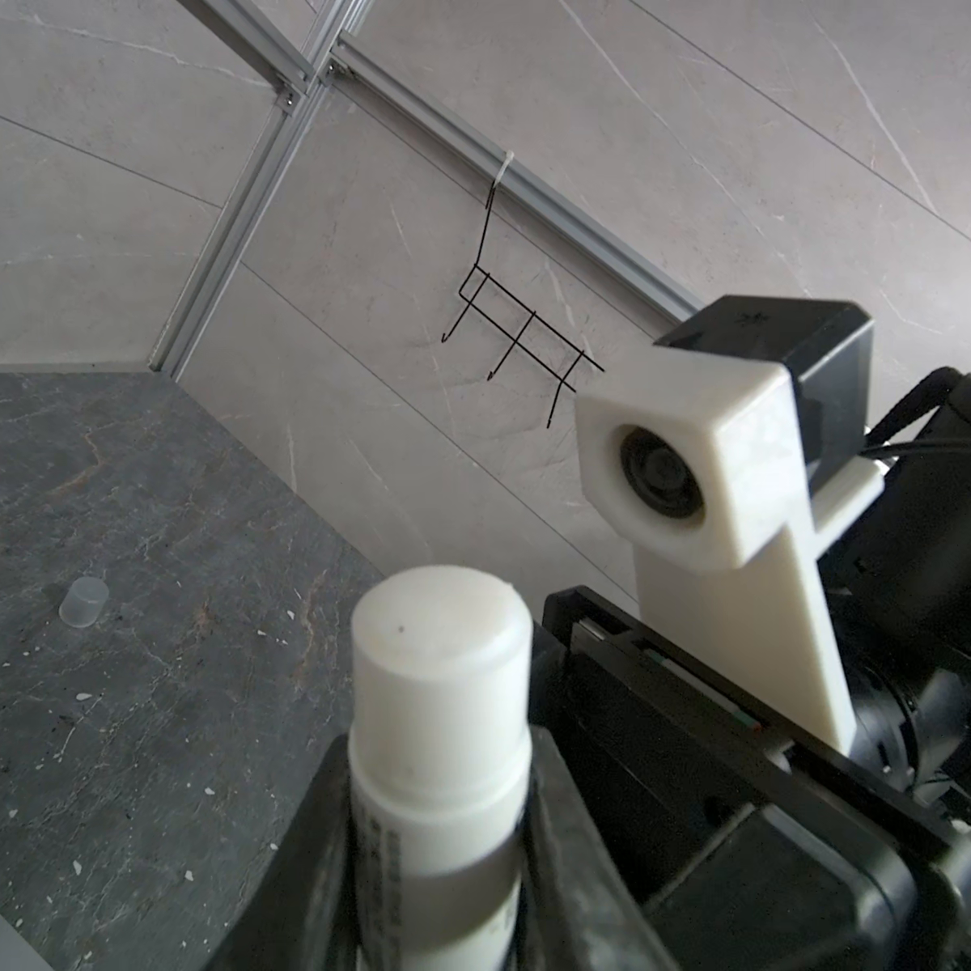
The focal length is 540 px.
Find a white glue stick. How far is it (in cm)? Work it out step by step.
Position in the image: (439, 625)
Opposite edges: (350, 767), (529, 769)
Apparent size = √((529 - 350)² + (769 - 767)²) = 179 px
Actual size ≈ 2.3 cm
Distance from the camera = focal length · actual size / apparent size = 540 · 2.3 / 179 = 6.9 cm
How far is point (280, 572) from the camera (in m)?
0.597
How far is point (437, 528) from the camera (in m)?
0.763
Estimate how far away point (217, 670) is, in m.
0.451
